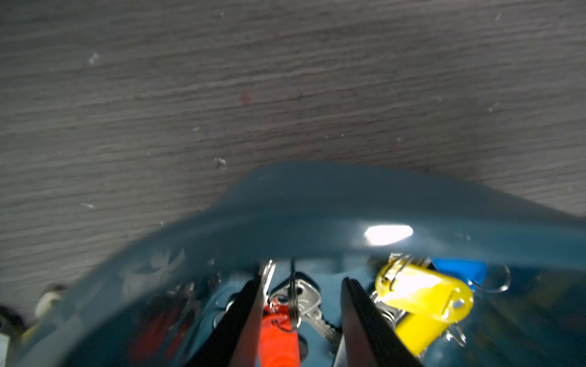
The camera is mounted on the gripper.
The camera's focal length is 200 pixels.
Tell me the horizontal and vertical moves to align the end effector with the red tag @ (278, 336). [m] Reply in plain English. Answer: 0.010 metres left and 0.028 metres down in the end effector's frame.
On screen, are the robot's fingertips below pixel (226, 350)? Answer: No.
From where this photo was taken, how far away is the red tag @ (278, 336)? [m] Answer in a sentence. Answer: I'd estimate 0.106 metres.
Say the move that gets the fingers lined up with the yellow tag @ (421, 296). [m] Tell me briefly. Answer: Approximately 0.059 metres right and 0.003 metres down.
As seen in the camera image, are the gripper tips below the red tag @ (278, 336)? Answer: No.
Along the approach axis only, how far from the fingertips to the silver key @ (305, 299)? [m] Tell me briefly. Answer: Approx. 0.006 metres.
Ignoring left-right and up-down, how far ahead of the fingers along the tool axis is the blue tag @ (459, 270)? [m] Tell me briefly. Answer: About 0.006 metres, forward only.
